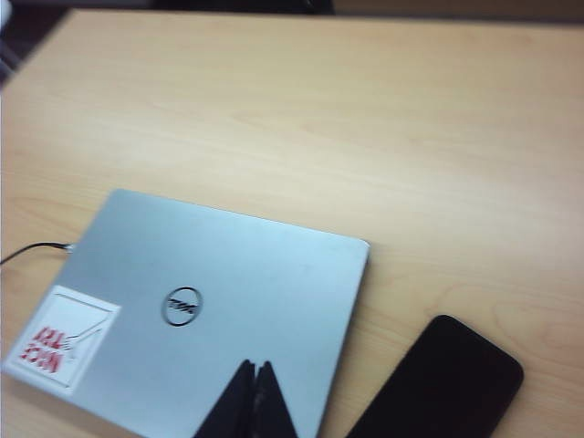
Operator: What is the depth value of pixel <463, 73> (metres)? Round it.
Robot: About 0.53 metres from the camera.
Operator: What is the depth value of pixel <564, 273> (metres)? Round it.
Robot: Depth: 0.38 metres.
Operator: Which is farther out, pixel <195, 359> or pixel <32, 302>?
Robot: Pixel <32, 302> is the more distant one.
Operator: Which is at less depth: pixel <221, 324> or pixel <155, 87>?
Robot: Closer: pixel <221, 324>
